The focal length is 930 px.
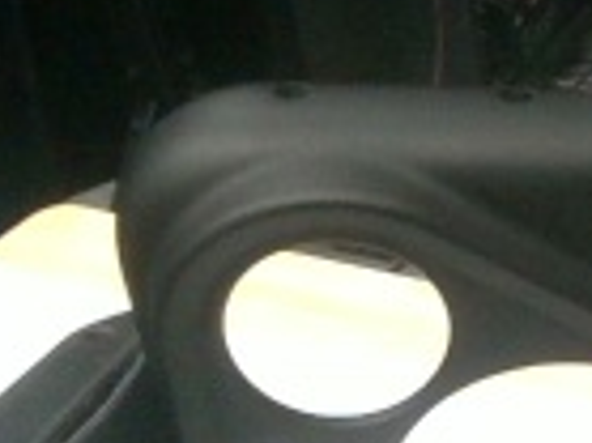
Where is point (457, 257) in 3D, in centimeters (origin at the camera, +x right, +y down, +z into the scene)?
(1.3, 0.3, 7.1)

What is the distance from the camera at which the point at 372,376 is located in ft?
1.542

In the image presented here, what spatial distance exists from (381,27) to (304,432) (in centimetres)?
150.3

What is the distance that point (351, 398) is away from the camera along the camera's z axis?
0.457m

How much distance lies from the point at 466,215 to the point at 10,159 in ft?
4.800

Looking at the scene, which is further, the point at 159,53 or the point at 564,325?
the point at 159,53

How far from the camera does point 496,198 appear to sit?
70 millimetres

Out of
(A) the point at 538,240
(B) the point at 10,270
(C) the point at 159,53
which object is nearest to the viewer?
(A) the point at 538,240

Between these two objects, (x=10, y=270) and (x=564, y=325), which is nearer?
(x=564, y=325)

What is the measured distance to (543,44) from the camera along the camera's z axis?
186.9 cm

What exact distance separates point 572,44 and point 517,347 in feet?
6.676

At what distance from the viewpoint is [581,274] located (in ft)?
0.233

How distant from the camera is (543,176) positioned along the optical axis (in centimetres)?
6.9

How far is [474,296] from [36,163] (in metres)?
1.494

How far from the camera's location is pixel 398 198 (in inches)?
2.79

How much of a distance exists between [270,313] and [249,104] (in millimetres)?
487

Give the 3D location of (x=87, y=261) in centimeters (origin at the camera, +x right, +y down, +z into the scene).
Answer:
(-13.1, 2.8, 63.2)

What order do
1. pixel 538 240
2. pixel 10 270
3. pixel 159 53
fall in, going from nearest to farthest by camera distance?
pixel 538 240 < pixel 10 270 < pixel 159 53

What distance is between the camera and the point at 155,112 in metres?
1.632

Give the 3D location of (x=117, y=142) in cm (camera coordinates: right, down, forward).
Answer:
(-28.8, -12.7, 164.4)

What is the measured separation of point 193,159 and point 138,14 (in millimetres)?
1506

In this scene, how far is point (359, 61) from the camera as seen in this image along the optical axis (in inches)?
63.05
